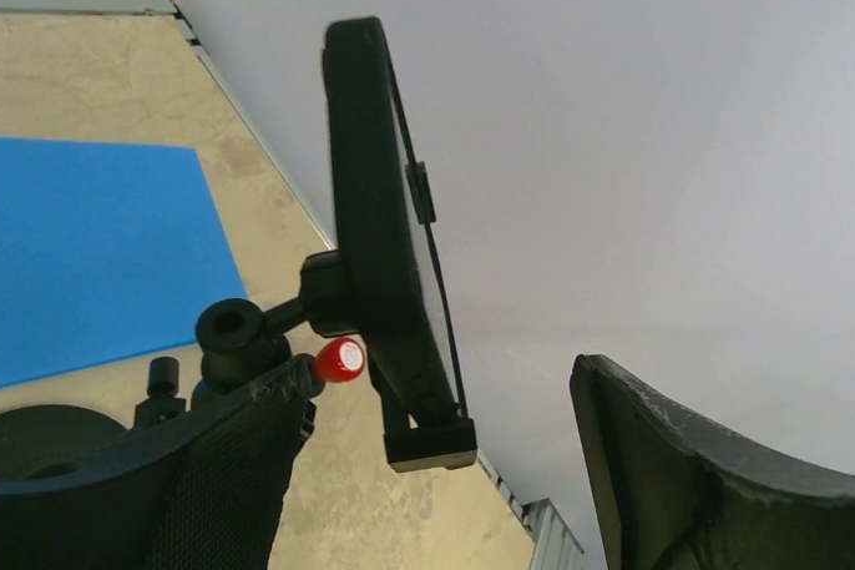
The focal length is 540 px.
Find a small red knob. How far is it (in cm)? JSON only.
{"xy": [340, 361], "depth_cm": 41.5}
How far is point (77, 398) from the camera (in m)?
0.325
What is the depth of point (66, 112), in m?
0.390
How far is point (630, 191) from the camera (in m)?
0.500
